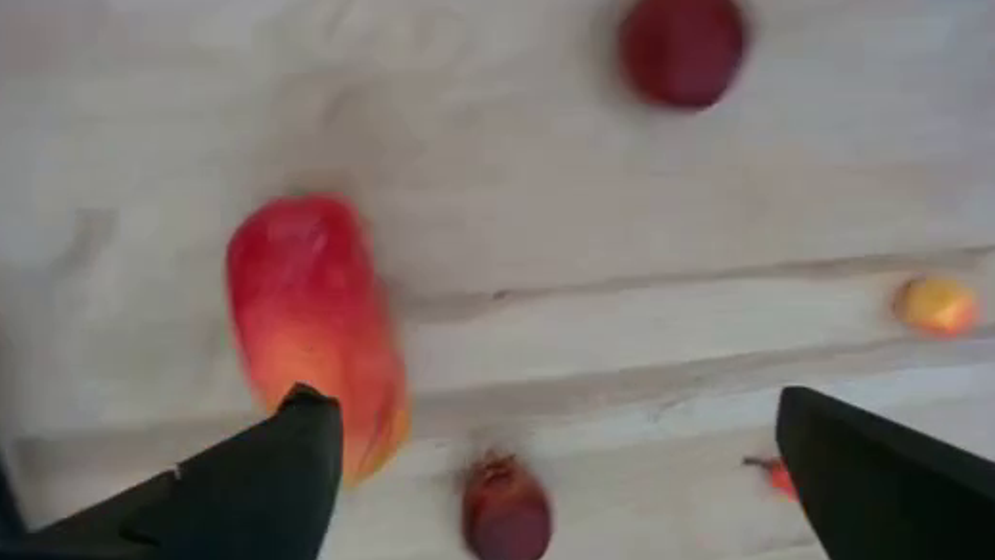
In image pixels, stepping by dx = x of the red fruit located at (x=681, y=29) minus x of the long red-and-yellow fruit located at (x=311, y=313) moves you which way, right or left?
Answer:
Right
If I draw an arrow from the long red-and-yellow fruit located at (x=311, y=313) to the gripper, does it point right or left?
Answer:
Right
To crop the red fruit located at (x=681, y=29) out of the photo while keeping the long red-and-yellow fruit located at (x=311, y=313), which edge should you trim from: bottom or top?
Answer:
Top
